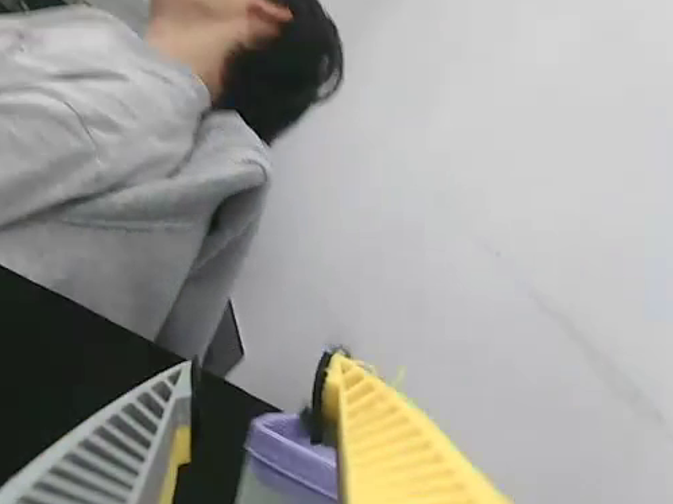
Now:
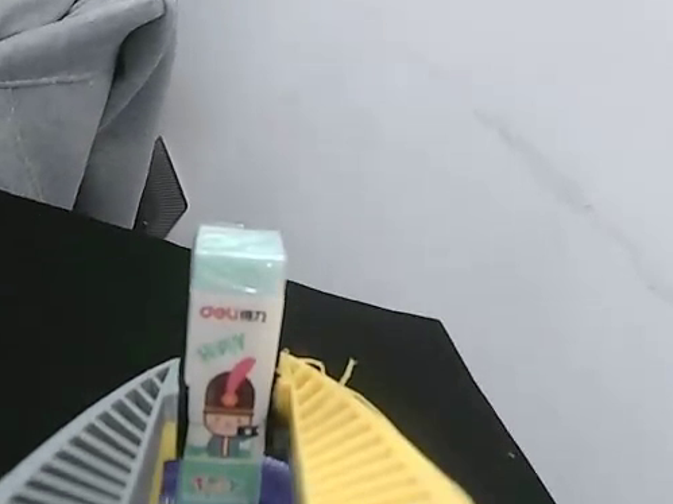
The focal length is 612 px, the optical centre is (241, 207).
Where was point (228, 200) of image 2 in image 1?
[285, 357]
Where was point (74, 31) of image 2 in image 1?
[185, 187]
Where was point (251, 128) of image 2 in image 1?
[315, 290]
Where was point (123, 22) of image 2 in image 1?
[228, 184]
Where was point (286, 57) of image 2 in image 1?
[355, 228]
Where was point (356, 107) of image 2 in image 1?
[420, 282]
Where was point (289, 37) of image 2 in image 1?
[359, 210]
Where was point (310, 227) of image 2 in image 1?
hidden
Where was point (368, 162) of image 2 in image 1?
[430, 338]
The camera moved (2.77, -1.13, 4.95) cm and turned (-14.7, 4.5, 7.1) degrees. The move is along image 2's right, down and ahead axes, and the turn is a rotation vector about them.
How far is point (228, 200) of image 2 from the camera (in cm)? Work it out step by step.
Same point in image 1: (285, 357)
Lens distortion: small
With the camera's turn undone = (285, 357) rotated by (14.7, -4.5, -7.1) degrees = (244, 194)
Shift in x = 244 − 228 = 16 px
Pixels from centre = 244 − 241 = 3 px
Depth = (focal length × move right − pixels from centre × move ahead) / shift = (612 × 2.77 − 3 × 4.95) / 16 = (1695.24 − 14.85) / 16 = 1680.39 / 16 = 105.0 cm
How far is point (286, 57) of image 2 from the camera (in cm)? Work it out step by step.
Same point in image 1: (355, 228)
Lens distortion: small
With the camera's turn undone = (355, 228) rotated by (14.7, -4.5, -7.1) degrees = (300, 58)
Shift in x = 300 − 286 = 14 px
Pixels from centre = 300 − 241 = 59 px
Depth = (focal length × move right − pixels from centre × move ahead) / shift = (612 × 2.77 − 59 × 4.95) / 14 = (1695.24 − 292.05) / 14 = 1403.19 / 14 = 100.2 cm
